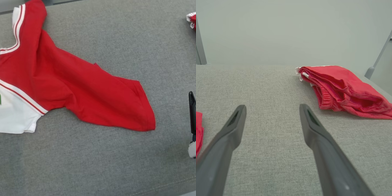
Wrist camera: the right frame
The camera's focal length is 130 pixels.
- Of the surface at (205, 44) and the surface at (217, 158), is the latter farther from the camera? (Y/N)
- N
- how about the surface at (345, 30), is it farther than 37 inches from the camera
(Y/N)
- N
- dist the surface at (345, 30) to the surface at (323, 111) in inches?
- 24.8 inches
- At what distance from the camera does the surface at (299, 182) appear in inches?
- 6.2 inches
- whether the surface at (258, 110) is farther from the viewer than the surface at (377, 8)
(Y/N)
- N
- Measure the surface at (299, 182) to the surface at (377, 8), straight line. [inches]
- 33.7 inches
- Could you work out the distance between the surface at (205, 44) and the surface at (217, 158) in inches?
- 27.6 inches
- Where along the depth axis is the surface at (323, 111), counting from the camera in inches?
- 10.2 inches
